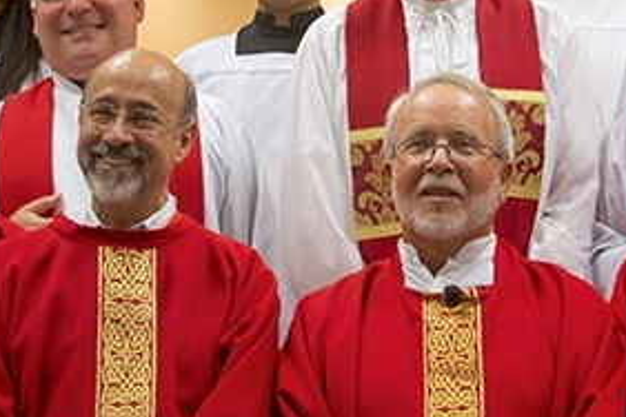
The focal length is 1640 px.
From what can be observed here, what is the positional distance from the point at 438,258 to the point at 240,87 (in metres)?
2.32

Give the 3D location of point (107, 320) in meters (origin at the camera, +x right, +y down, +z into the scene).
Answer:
(-0.46, 0.25, 3.70)

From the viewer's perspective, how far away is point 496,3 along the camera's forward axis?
4628 mm

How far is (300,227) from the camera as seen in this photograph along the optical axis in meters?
4.36

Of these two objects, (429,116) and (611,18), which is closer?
(429,116)

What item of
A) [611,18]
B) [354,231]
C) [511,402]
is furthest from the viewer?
[611,18]

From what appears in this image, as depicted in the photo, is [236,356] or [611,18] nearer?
[236,356]

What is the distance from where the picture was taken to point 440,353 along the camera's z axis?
3688mm

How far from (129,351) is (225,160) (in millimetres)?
1082

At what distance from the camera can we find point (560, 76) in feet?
15.0

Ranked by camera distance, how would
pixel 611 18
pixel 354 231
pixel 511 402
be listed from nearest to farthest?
pixel 511 402
pixel 354 231
pixel 611 18

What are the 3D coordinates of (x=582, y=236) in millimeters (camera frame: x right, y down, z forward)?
(717, 74, 4343)

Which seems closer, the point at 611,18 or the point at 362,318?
the point at 362,318

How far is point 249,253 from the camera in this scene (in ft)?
12.6

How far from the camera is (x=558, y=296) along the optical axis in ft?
12.4

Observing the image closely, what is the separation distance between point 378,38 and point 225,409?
4.62 ft

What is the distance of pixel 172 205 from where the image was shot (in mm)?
3871

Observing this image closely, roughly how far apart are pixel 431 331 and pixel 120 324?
70 cm

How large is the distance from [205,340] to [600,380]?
885 mm

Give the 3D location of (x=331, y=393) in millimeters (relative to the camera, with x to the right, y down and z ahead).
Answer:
(43, 412, 3671)

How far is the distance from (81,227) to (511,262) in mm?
1003

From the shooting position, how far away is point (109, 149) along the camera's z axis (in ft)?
12.2

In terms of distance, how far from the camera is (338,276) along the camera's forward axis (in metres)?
4.29
